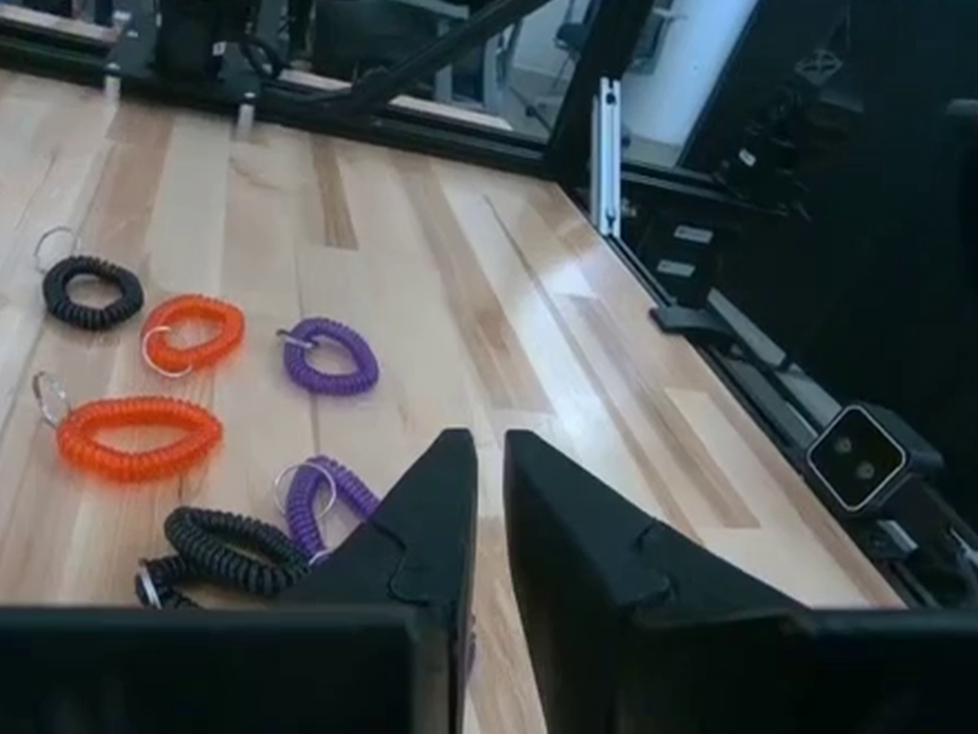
(1) If a robot asked for the rightmost of the orange-red coiled keychain located at column 127, row 412 and the purple spring keychain located at column 316, row 330 picked the orange-red coiled keychain located at column 127, row 412, did it make a mistake?
(A) yes
(B) no
Solution: A
(2) Which way, right or left in the camera's view, would the orange-red coiled keychain located at column 127, row 412 move if kicked on the side turned toward the purple spring keychain located at column 316, row 330?
(A) right
(B) left
Solution: B
(3) A gripper heading camera-left to come level with the black coil located at column 90, row 319 halts here. Which error is this, overshot or stopped short?
(A) stopped short
(B) overshot
Solution: A
(4) If you covered the left half of this photo with your hand, would most of the orange-red coil located at column 192, row 308 still be visible?
(A) yes
(B) no
Solution: B
